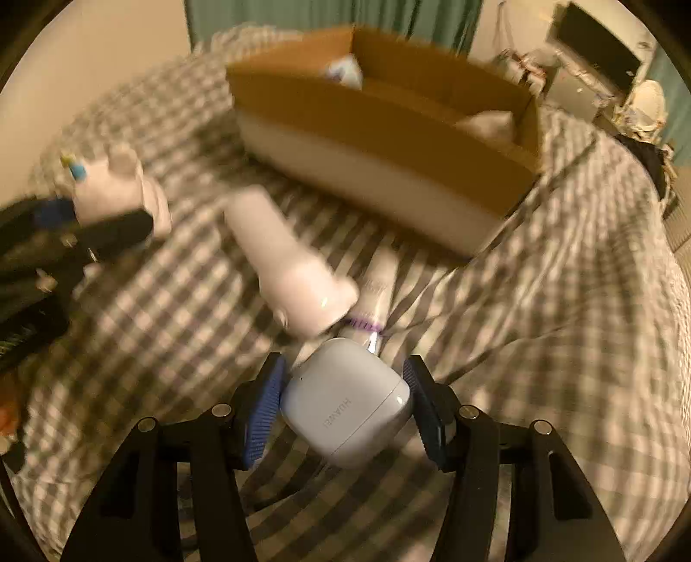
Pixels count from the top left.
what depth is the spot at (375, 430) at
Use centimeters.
8.8
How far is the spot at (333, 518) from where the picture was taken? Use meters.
0.096
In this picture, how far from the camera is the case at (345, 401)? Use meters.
0.093
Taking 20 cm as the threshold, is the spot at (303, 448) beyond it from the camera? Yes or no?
No.
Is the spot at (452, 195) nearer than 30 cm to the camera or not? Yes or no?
Yes.
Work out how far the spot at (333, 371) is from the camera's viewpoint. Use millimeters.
98
